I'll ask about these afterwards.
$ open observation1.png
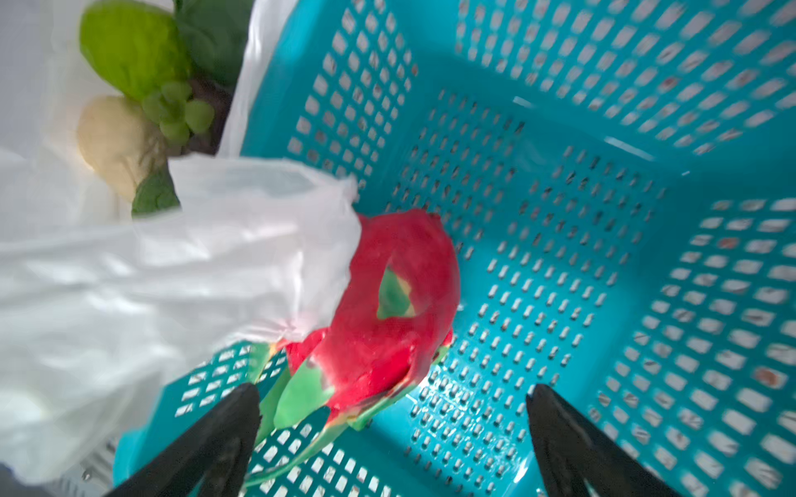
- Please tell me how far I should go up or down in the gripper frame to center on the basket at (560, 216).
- 1.4 centimetres up
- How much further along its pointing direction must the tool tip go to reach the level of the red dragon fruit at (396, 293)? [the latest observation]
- About 4.4 centimetres
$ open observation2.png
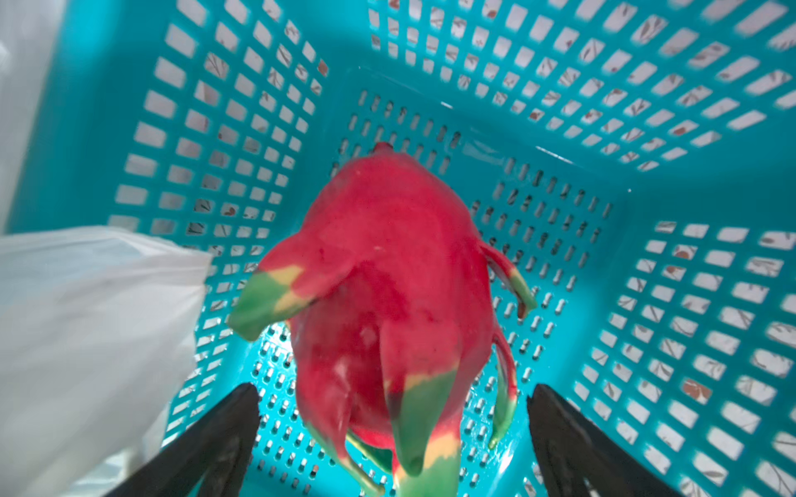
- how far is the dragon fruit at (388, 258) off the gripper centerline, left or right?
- 0.1 centimetres to the left
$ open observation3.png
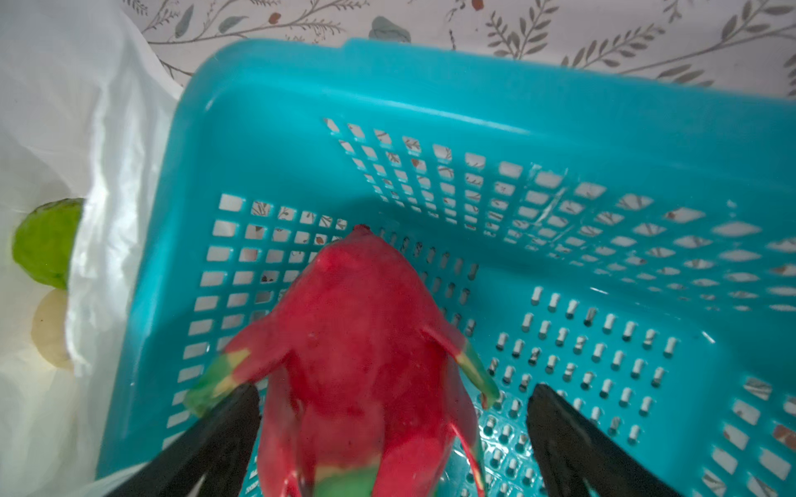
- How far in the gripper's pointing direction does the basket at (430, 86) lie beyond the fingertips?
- About 1.9 centimetres
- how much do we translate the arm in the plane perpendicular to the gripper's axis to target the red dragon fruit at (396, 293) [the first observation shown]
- 0.2 centimetres to the right, 0.9 centimetres up
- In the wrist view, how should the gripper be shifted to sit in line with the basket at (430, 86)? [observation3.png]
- 1.0 centimetres to the right, 8.9 centimetres up
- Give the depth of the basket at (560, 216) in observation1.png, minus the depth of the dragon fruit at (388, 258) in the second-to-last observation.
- 11.3 centimetres
